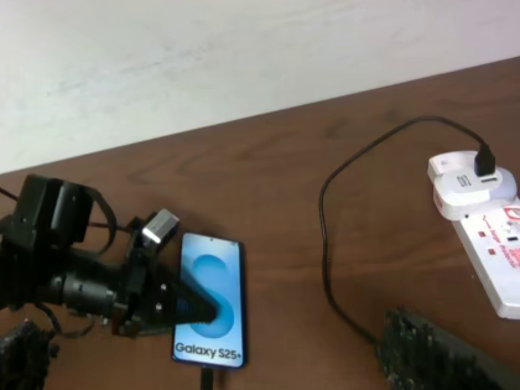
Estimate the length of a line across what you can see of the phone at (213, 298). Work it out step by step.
True size ≈ 13.9 cm
Edge pixels: (208, 365), (219, 240)
Size in pixels = sqrt((219 - 208)^2 + (365 - 240)^2) = 125 px
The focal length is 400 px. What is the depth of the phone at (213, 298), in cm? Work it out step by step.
Depth = focal length * true size / size in pixels = 400 * 13.9 / 125 = 44.5 cm
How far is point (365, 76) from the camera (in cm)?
62.4
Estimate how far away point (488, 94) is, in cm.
55.3
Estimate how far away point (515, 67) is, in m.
0.571
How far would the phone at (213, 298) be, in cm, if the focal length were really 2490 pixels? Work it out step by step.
Depth = focal length * true size / size in pixels = 2490 * 13.9 / 125 = 276.9 cm
